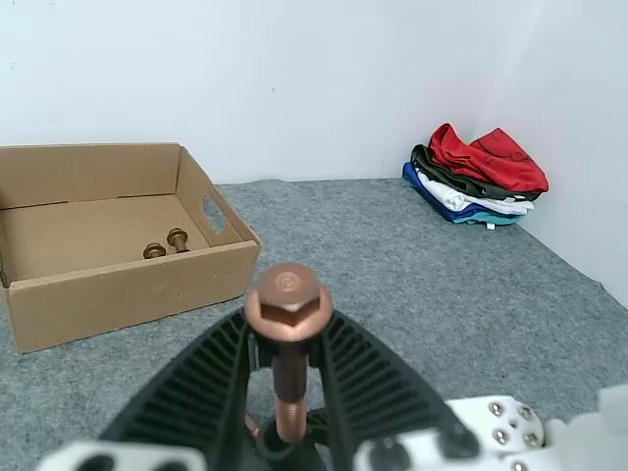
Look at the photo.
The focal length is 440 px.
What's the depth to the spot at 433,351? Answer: Its depth is about 44.3 centimetres.
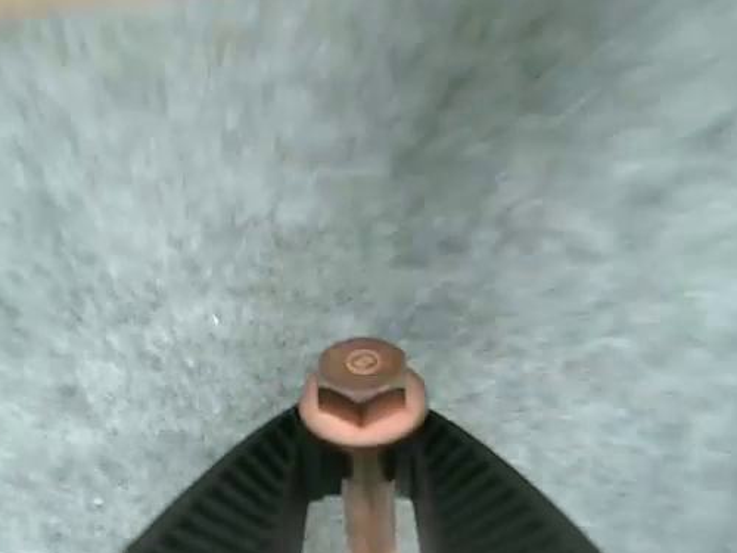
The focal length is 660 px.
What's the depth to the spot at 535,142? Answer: Its depth is about 20.3 centimetres.
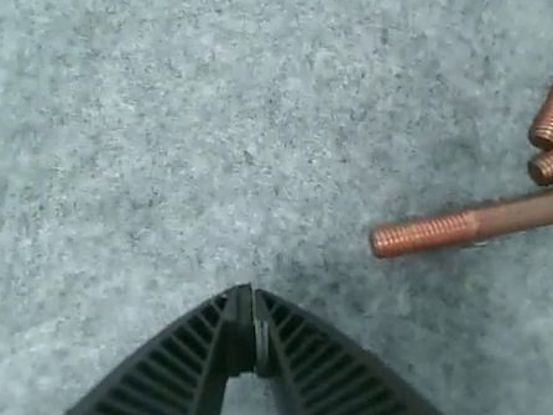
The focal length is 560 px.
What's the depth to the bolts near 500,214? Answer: Its depth is about 16.0 centimetres.
